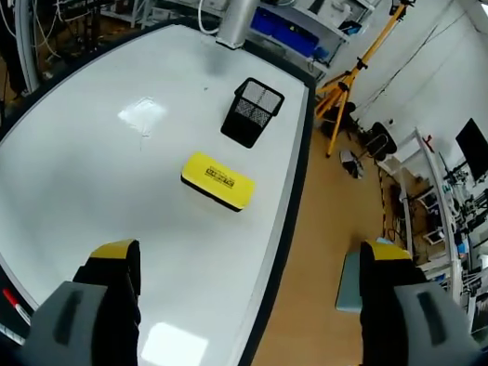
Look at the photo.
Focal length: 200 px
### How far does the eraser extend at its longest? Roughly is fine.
~11 centimetres

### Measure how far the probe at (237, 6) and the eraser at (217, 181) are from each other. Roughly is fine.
~29 centimetres

